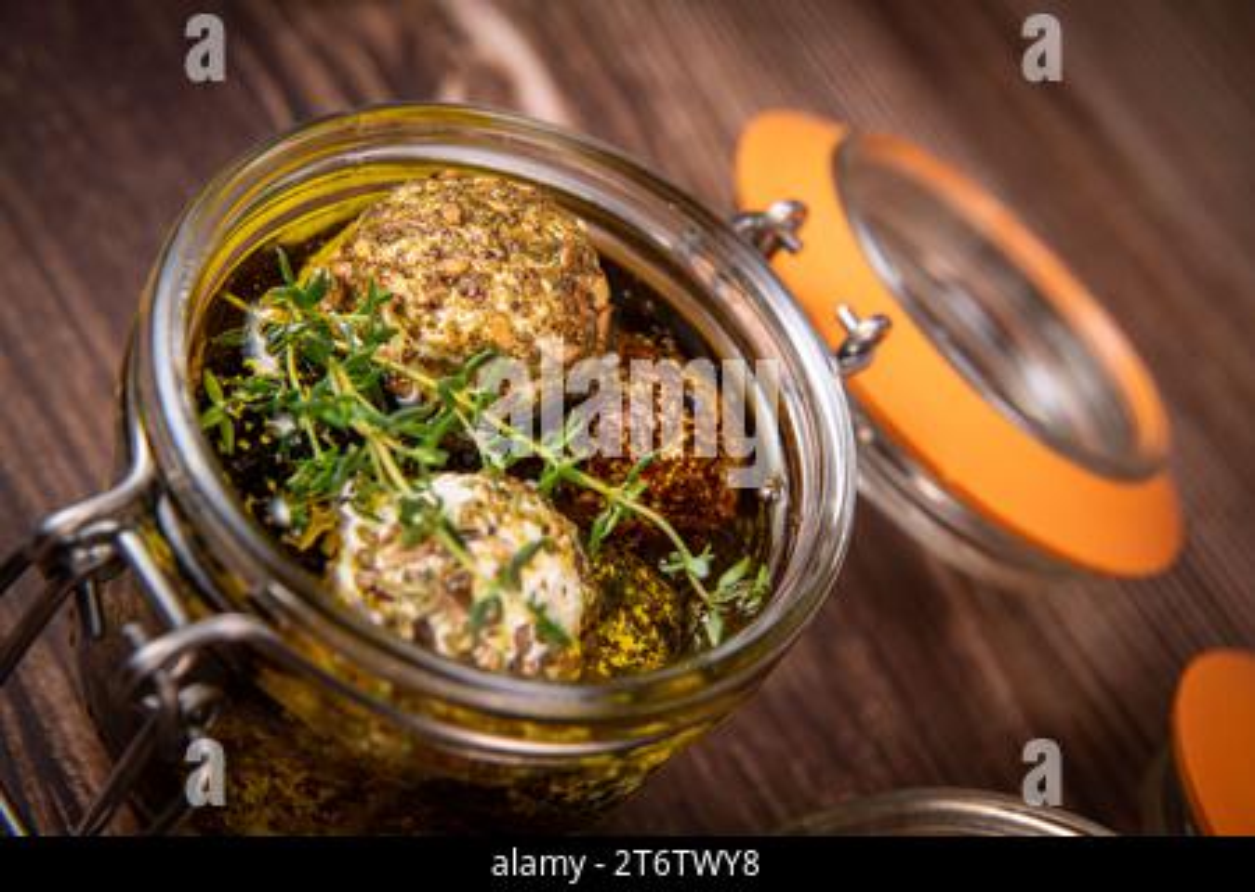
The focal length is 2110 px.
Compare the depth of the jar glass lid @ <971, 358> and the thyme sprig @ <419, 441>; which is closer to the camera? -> The thyme sprig
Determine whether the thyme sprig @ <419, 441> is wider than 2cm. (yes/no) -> Yes
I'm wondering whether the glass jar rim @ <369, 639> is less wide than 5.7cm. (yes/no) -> No
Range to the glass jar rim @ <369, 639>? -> Approx. 22.8cm
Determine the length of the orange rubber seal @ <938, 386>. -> Approx. 9.5cm
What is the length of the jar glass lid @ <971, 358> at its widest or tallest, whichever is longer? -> Approx. 9.7cm
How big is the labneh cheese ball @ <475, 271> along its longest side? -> Approx. 3.4cm
